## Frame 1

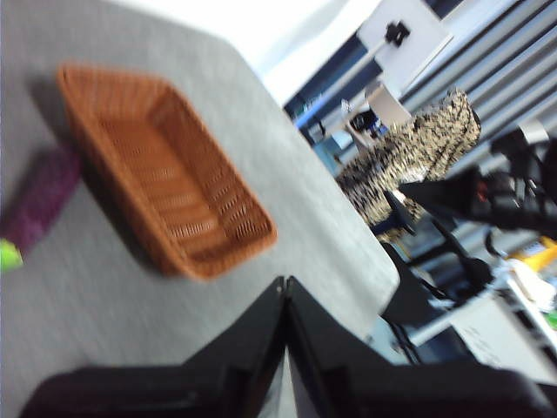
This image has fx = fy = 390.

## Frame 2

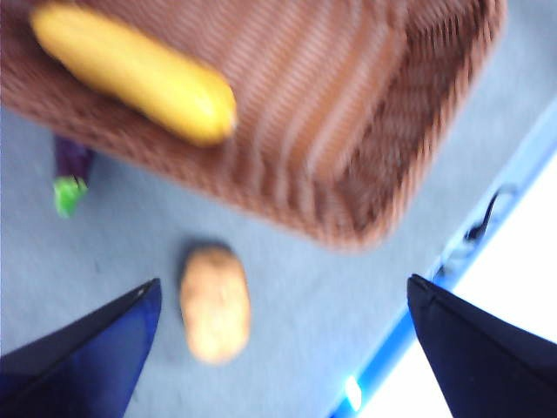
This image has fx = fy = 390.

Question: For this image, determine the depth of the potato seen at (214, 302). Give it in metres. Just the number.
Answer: 0.311

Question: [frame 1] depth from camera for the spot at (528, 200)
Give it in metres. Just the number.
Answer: 0.380

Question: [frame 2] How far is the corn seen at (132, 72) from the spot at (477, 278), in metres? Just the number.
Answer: 0.366

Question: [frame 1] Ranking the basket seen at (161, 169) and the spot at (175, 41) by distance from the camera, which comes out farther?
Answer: spot at (175, 41)

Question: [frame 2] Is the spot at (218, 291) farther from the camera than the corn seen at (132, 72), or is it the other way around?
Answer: spot at (218, 291)

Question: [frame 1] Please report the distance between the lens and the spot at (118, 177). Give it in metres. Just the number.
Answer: 0.416

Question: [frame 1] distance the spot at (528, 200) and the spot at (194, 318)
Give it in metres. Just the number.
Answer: 0.359

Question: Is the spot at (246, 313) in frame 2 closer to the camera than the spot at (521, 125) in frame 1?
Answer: Yes

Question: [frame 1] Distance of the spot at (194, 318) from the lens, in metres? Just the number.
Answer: 0.434

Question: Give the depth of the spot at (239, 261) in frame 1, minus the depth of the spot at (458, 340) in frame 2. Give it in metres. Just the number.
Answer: 0.400

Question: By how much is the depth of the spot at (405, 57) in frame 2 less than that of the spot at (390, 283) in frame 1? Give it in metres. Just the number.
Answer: 0.510

